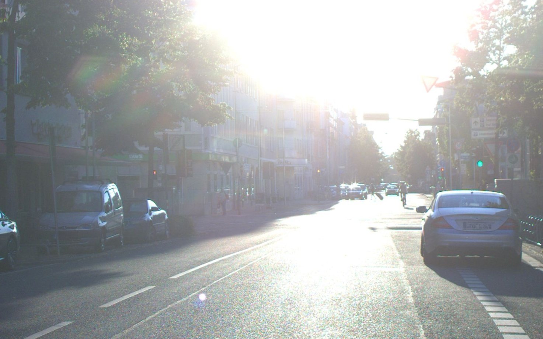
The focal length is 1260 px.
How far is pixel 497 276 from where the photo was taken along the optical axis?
23994 mm

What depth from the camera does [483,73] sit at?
46886 mm

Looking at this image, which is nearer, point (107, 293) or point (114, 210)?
point (107, 293)

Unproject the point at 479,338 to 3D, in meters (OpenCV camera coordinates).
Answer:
(2.22, 1.80, 13.56)

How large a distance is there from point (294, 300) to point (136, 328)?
3921 millimetres

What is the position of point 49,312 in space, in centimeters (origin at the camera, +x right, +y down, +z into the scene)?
(-297, 190, 1682)

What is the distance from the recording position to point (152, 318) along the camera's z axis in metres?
15.3

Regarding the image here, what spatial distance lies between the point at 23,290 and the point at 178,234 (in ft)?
60.2

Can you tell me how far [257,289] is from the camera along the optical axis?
19.6m

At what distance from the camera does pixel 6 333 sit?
14.4 m

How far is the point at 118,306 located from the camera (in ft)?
56.5

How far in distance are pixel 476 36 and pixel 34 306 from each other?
31735mm

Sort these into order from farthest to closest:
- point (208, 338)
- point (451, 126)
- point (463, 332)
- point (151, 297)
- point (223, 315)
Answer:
point (451, 126) > point (151, 297) > point (223, 315) > point (463, 332) > point (208, 338)

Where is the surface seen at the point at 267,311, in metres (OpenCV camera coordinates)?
(-0.05, 1.81, 16.09)

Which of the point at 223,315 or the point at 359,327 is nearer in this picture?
the point at 359,327

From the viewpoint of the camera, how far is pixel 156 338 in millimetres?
13181

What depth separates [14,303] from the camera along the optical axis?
60.6 ft

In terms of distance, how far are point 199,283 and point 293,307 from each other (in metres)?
4.59

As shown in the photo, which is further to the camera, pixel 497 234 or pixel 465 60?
pixel 465 60

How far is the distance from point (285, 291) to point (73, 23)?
30.5ft

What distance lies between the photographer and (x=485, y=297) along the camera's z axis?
1887 cm

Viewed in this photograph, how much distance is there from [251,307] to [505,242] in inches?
304

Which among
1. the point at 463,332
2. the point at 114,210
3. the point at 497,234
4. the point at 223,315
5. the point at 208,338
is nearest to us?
the point at 208,338
